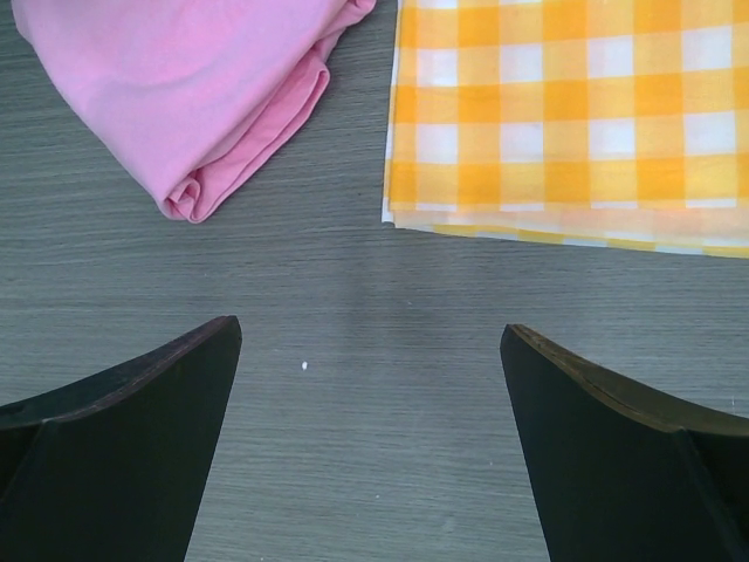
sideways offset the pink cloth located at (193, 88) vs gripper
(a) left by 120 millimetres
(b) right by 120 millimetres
(a) left by 120 millimetres
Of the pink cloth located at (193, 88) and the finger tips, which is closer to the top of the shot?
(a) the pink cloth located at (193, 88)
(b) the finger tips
(a) the pink cloth located at (193, 88)
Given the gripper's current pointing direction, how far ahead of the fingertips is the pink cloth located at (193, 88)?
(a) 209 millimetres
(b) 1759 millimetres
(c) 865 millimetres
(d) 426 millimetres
(a) 209 millimetres
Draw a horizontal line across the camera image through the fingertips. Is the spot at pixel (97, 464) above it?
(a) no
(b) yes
(a) no
